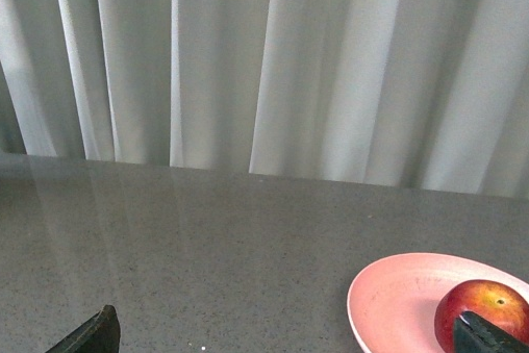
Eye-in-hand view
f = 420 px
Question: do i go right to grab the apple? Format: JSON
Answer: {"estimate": true}

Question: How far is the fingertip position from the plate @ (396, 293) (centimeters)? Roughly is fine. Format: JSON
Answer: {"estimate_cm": 41}

